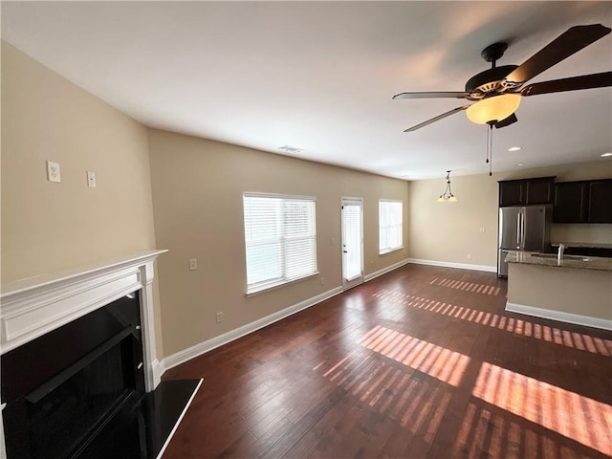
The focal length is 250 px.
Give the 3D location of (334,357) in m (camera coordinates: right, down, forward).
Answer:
(0.33, 1.49, 2.86)

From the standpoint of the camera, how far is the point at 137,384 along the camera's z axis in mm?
2215

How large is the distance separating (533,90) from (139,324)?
11.2ft

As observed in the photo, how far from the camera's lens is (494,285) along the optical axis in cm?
539

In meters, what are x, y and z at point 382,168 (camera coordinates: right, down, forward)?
(1.65, -1.32, 5.34)

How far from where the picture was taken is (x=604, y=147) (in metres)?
3.87

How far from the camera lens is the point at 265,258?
373 cm

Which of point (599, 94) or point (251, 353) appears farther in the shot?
point (251, 353)

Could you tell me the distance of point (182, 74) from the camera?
1612mm

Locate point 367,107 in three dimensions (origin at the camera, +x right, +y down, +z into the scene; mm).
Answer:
(549, -1086, 2189)

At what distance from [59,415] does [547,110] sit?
4.55 metres

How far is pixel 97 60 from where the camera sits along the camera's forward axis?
4.78 feet

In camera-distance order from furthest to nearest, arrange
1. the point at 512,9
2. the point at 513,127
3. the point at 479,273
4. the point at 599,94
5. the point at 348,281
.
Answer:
1. the point at 479,273
2. the point at 348,281
3. the point at 513,127
4. the point at 599,94
5. the point at 512,9

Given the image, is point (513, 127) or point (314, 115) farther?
point (513, 127)

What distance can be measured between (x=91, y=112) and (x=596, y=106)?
14.3 feet

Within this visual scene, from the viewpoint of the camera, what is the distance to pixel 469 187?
6656mm

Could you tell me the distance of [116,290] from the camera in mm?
1891

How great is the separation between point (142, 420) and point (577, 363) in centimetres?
425

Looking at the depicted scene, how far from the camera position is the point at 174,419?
2027 millimetres

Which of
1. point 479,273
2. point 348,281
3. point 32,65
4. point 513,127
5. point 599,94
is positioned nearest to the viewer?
point 32,65

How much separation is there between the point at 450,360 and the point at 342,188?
11.2ft

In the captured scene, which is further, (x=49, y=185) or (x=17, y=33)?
(x=49, y=185)

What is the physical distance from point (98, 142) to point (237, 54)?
1.35m
